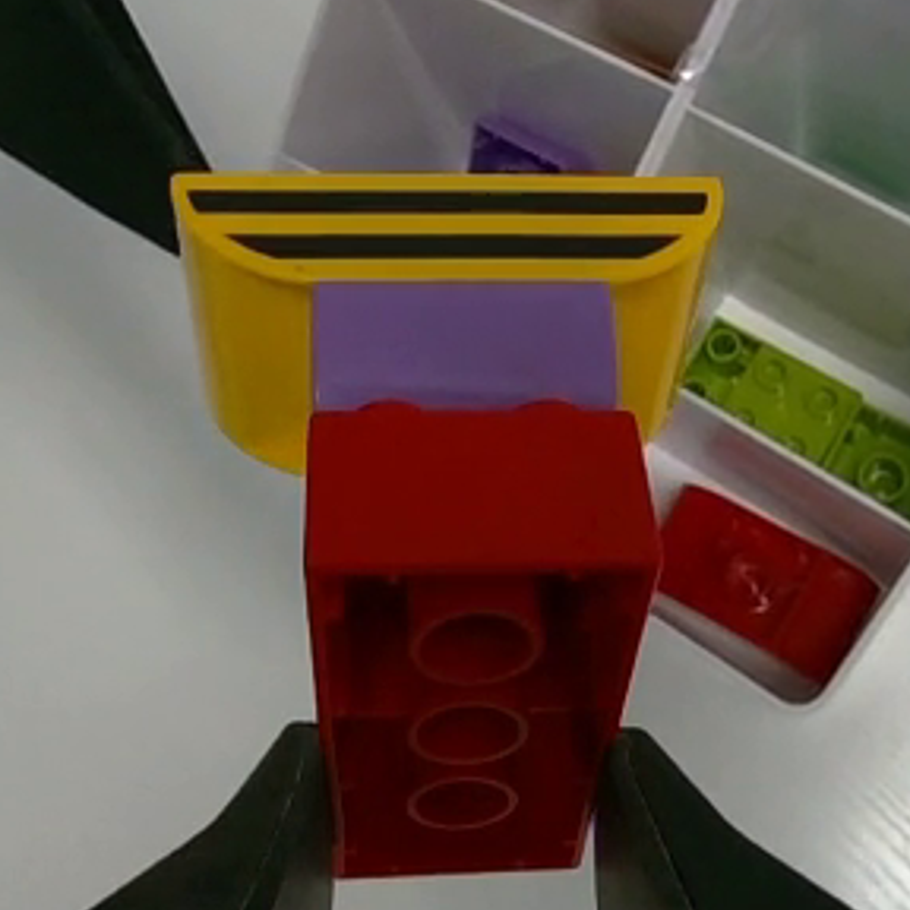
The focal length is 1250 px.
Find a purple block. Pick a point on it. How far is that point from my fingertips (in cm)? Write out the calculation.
Where the fingertips would meet: pixel (470, 752), depth ≈ 14.9 cm
Purple block: pixel (412, 342), depth ≈ 12.6 cm
Forward = object depth - fingertip depth = 12.6 - 14.9 = -2.3 cm
Right of the fingertips ≈ -0.5 cm
Down from the fingertips ≈ -4.5 cm
Straight-line distance = √(forward² + right² + down²) = √((-2.3)² + (-0.5)² + (-4.5)²) = 5.1 cm
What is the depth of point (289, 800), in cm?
11.4
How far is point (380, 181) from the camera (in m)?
0.139
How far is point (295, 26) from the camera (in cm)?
42.7
